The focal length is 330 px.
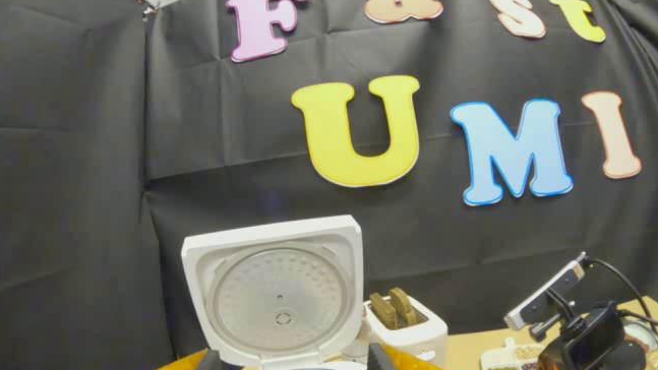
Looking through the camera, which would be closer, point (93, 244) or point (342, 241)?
point (342, 241)

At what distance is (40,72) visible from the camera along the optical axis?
1.914 feet

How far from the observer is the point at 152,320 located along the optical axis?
87.2 centimetres

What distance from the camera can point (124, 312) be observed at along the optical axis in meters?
0.779

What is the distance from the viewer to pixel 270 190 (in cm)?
95.6

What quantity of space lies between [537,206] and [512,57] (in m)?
0.525

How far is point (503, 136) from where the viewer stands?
2.775 feet

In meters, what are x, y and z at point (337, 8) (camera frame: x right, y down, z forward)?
(0.047, -0.689, 0.964)

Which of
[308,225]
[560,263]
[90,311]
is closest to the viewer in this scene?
[308,225]

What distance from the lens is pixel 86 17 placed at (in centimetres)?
74.4

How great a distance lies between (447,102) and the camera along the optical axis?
88.2 cm

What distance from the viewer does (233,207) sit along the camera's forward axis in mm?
965

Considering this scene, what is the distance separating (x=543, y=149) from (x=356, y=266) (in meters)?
0.738

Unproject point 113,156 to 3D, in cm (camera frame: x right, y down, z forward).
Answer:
(-67.9, -12.1, 86.7)

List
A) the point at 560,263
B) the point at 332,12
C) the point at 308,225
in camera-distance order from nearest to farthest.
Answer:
the point at 308,225, the point at 560,263, the point at 332,12

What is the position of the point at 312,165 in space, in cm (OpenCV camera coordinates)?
(-4.6, -6.6, 94.0)

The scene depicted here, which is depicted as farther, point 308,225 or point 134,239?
point 134,239

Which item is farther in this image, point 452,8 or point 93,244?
point 452,8

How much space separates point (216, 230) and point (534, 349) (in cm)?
98.9

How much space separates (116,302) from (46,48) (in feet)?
3.004

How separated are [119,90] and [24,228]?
63.1 cm

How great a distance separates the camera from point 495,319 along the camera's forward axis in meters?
0.836

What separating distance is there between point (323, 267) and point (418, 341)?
26.8cm
